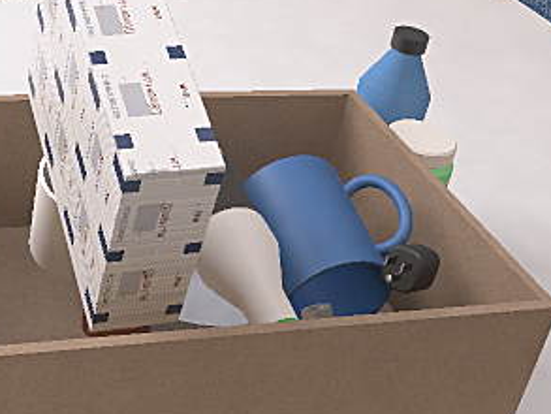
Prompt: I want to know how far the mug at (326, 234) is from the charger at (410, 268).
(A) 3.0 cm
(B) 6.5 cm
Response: (B) 6.5 cm

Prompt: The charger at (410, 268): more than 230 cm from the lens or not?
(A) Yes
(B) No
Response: (B) No

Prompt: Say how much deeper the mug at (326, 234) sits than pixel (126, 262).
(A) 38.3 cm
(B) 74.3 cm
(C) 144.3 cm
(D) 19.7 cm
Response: (D) 19.7 cm

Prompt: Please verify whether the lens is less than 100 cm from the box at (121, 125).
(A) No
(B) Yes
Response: (B) Yes

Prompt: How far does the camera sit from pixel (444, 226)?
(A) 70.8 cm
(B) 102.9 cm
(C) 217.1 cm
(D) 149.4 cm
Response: (B) 102.9 cm

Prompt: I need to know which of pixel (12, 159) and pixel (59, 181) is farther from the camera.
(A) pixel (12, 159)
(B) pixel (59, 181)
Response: (A) pixel (12, 159)

